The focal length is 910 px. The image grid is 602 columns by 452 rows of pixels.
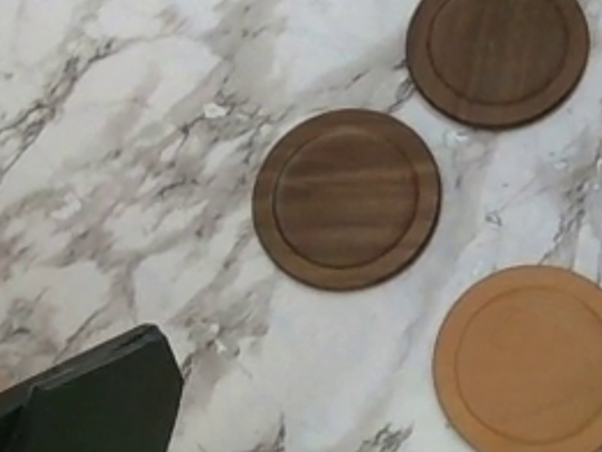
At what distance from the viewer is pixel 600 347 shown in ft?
1.246

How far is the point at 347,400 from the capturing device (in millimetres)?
409

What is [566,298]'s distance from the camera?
0.390 meters

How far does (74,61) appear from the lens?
499 mm

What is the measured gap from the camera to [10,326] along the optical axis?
463mm

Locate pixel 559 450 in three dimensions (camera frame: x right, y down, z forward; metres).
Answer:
(0.109, 0.096, 0.372)

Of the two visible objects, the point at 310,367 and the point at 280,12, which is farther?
the point at 280,12

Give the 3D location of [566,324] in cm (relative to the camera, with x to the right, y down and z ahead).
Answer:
(11.7, 4.3, 38.6)

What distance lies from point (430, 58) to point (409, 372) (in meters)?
0.152

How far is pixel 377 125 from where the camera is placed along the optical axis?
0.436 meters

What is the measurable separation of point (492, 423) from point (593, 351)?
5.4 cm

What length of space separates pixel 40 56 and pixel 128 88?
0.054 metres

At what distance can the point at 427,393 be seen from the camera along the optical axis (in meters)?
0.400

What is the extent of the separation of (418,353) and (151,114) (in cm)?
18.4

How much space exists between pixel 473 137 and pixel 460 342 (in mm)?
100

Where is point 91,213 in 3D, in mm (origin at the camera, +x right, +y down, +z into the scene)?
(-100, -6, 470)

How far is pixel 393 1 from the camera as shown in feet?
1.512

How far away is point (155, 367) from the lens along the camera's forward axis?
14.7 cm

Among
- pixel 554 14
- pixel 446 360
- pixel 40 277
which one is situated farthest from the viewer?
pixel 40 277

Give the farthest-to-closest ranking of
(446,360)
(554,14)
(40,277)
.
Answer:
(40,277), (554,14), (446,360)

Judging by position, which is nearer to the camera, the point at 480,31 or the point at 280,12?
the point at 480,31

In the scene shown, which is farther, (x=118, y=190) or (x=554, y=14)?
(x=118, y=190)
